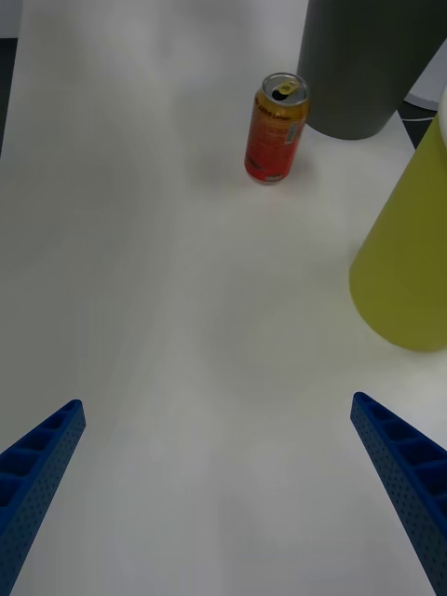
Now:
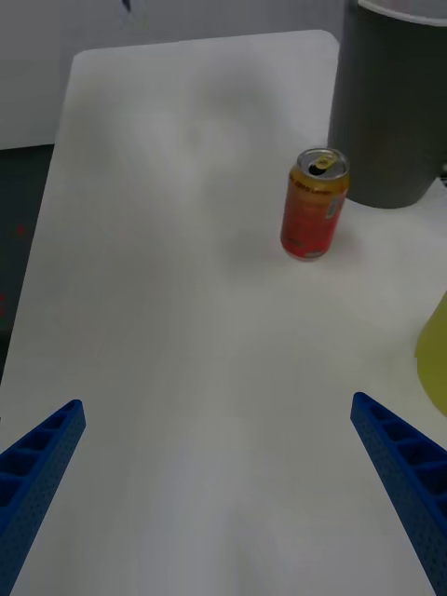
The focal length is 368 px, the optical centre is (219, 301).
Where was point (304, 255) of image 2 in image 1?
[265, 179]
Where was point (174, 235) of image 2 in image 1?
[143, 154]
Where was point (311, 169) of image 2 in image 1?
[274, 93]
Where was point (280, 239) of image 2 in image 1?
[244, 163]
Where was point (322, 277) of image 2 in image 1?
[280, 200]
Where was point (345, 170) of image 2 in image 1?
[305, 97]
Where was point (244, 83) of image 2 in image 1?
out of view
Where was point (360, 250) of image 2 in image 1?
[317, 178]
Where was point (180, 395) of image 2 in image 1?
[149, 298]
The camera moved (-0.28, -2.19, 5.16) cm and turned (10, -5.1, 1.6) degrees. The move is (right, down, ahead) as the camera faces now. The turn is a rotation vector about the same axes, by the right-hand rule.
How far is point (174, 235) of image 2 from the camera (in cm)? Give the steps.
Match in image 1: (143, 154)
Lens distortion: small
Without the rotation = (143, 154) rotated by (-10, 5.1, -1.6) degrees = (177, 227)
Disparity in y = 227 - 235 = -8 px, too small to triangulate
Depth by eye ≈ 49.7 cm
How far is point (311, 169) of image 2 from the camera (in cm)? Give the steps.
Match in image 1: (274, 93)
Lens distortion: small
Without the rotation = (274, 93) rotated by (-10, 5.1, -1.6) degrees = (298, 167)
Disparity in x = 298 - 311 = -13 px
Pixels from centre = 298 - 219 = 79 px
Depth = (focal length · move right - pixels from centre · move ahead) / disparity = (368 · (-0.28) - 79 · 5.16) / (-13) = (-103.04 - 407.64) / (-13) = -510.68 / (-13) = 39.3 cm
